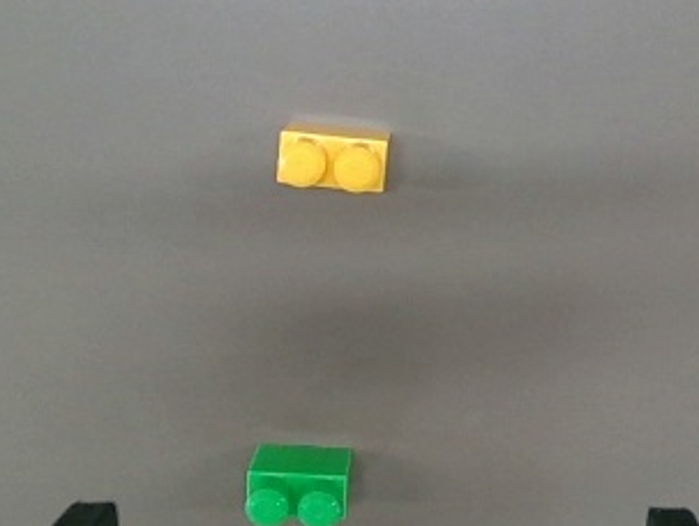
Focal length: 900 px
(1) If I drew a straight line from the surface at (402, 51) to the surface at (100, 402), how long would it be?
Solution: 304 mm
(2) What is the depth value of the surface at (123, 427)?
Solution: 621 mm
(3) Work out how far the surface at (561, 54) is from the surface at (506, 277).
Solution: 146 mm
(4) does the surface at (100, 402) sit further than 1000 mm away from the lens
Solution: no
